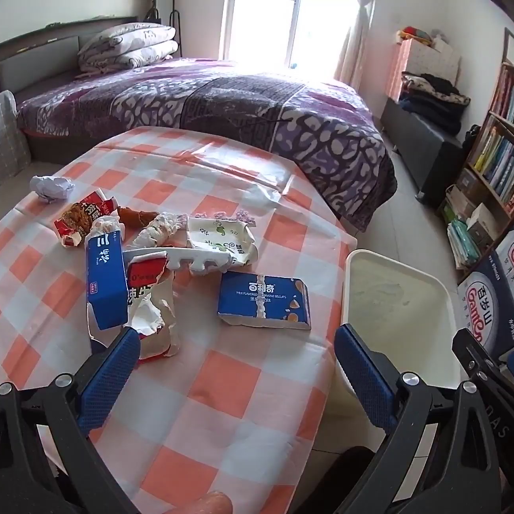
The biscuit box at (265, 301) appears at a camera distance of 25.4 cm.
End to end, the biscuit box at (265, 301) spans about 9.9 cm.
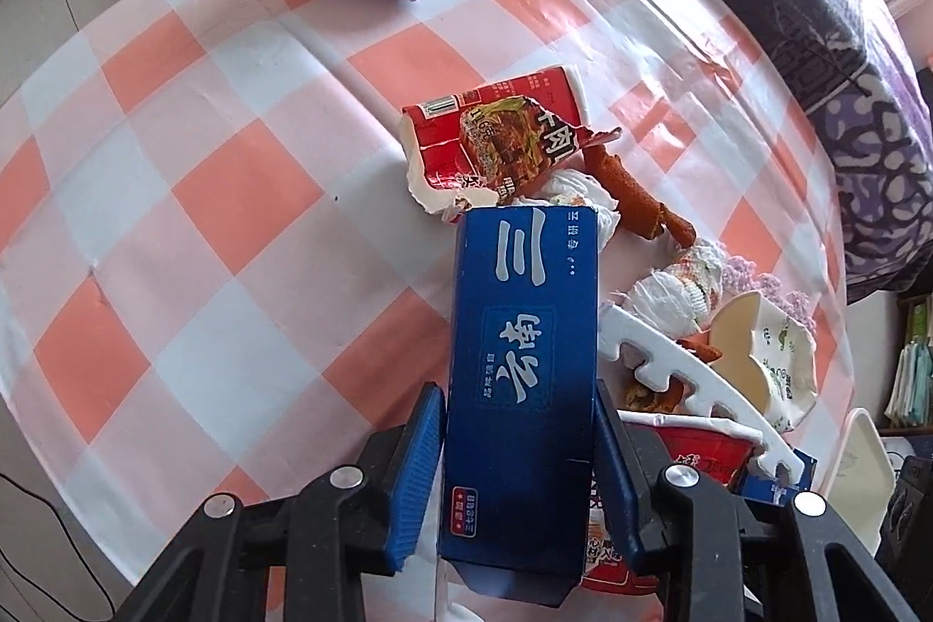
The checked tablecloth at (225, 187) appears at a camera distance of 16.2 cm.
